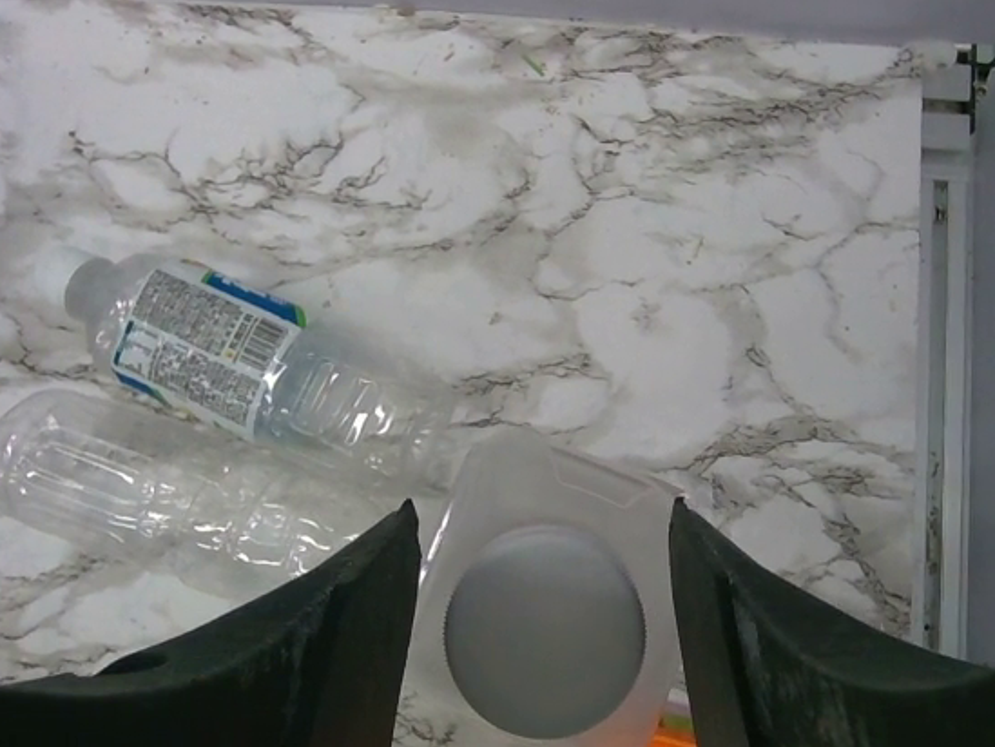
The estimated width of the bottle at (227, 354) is 6 cm.
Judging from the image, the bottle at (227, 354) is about 19 cm long.
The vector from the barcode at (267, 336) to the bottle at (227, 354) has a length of 2 cm.
